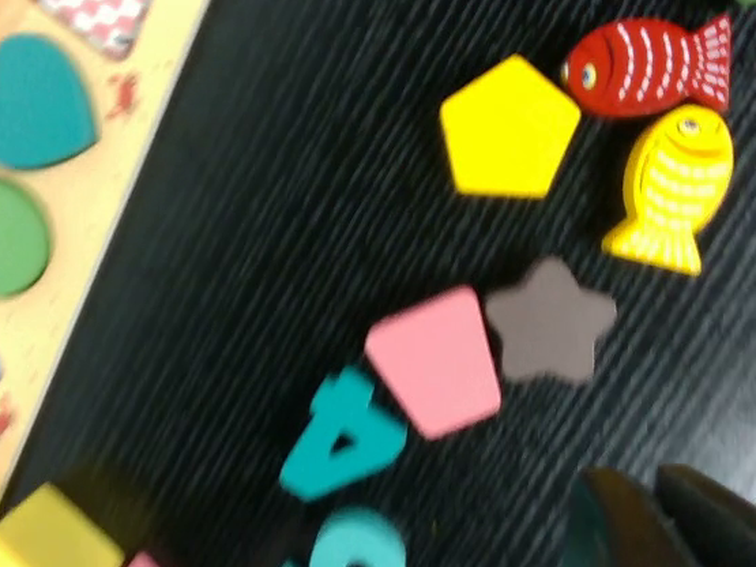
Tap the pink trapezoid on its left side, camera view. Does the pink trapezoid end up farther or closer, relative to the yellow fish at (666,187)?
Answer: Closer
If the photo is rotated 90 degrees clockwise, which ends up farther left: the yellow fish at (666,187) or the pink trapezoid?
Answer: The pink trapezoid
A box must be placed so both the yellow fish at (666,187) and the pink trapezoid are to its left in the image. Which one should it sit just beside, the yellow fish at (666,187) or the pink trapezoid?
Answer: The yellow fish
